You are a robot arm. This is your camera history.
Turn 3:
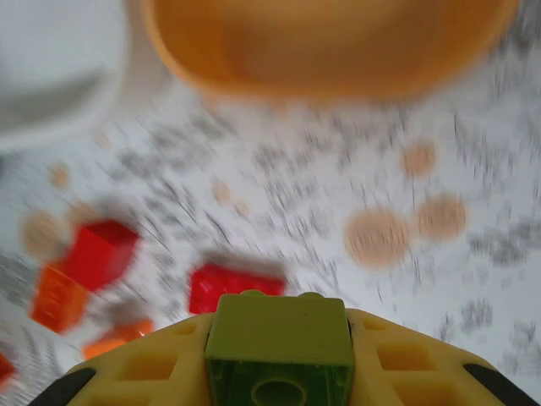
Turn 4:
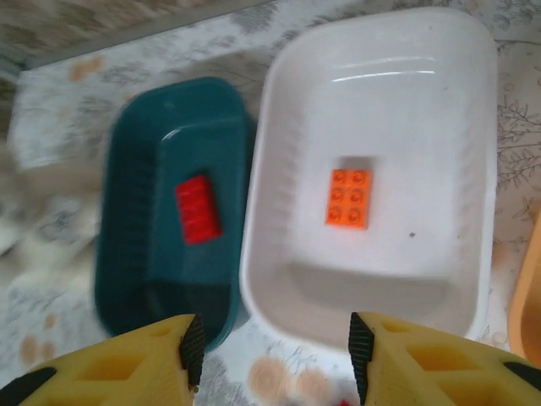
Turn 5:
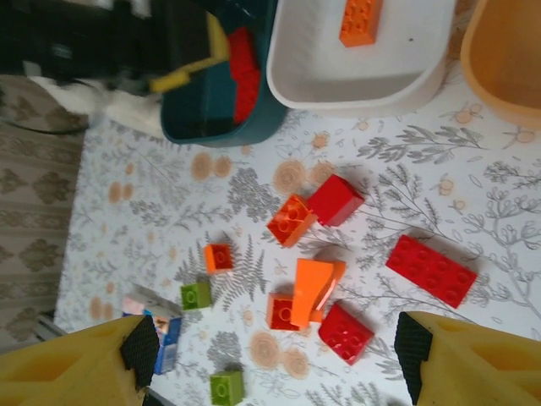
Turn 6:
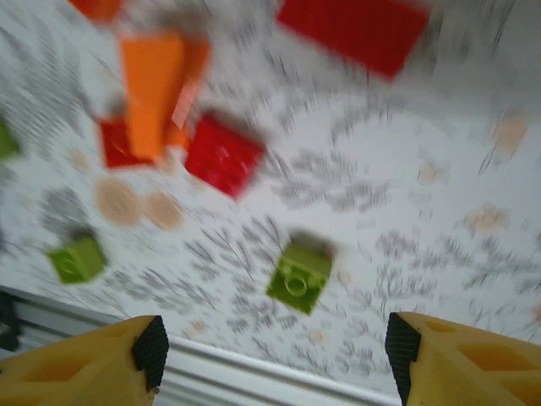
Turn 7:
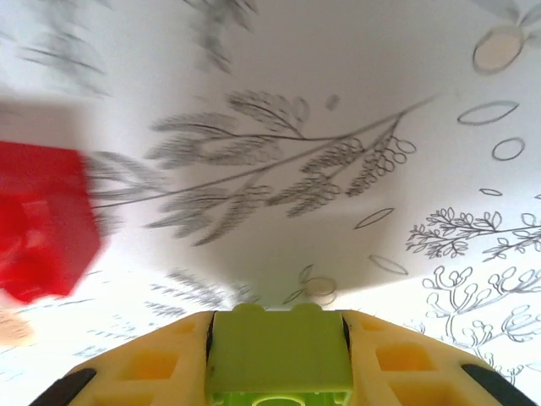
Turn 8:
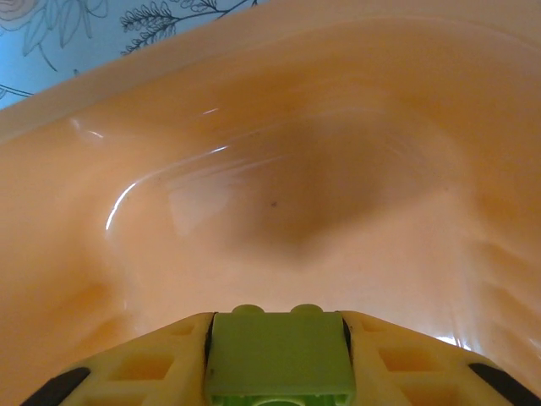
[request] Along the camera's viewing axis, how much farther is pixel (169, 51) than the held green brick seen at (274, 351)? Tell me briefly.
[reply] 3.2 cm more distance.
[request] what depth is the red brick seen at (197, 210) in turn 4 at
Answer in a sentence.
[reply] I'd say 33.3 cm.
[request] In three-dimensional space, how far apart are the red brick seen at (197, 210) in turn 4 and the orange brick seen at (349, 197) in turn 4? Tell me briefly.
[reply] Close to 15.2 cm.
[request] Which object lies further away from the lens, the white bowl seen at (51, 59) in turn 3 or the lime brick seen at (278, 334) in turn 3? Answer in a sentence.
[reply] It's the white bowl.
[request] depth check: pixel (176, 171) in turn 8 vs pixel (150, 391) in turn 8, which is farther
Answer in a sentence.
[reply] Pixel (176, 171) in turn 8 is the farther one.
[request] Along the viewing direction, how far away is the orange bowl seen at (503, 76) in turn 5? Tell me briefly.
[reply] 26.4 cm.
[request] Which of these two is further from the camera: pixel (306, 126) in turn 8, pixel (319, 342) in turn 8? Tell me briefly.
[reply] Pixel (306, 126) in turn 8, I'd say.
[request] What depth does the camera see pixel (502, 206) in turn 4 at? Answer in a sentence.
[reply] It's about 24.5 cm away.
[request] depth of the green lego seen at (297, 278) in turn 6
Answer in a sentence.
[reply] It's 20.0 cm away.
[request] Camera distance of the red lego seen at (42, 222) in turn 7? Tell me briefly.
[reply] Depth: 6.7 cm.
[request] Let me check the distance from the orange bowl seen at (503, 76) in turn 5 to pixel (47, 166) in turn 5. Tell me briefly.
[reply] Around 77.4 cm.
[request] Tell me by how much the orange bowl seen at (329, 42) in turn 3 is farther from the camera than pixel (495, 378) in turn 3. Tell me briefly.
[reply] 14.2 cm behind.
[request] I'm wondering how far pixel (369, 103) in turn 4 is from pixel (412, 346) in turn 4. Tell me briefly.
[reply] Around 26.3 cm, point to point.
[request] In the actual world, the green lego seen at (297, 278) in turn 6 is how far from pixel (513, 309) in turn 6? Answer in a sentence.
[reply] The distance is about 12.5 cm.
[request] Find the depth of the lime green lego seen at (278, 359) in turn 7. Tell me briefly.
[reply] 7.6 cm, roughly.
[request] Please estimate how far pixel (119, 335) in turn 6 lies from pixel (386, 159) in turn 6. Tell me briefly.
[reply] Looks like 15.3 cm.
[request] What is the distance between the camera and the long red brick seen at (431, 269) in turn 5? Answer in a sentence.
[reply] I'd estimate 26.4 cm.
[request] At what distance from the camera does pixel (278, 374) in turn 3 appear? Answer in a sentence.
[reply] It's roughly 7.3 cm from the lens.
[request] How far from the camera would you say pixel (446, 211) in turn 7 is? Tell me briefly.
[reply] 8.3 cm or so.
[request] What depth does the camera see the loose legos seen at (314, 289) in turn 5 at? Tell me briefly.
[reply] 30.7 cm from the camera.
